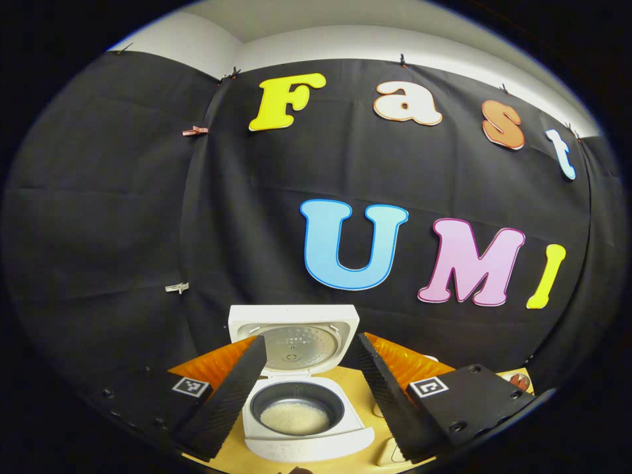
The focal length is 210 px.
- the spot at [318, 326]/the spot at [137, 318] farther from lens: the spot at [137, 318]
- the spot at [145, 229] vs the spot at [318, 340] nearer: the spot at [318, 340]
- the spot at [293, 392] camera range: 36.8 cm
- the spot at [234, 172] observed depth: 72.6 cm
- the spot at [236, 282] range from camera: 75.2 cm
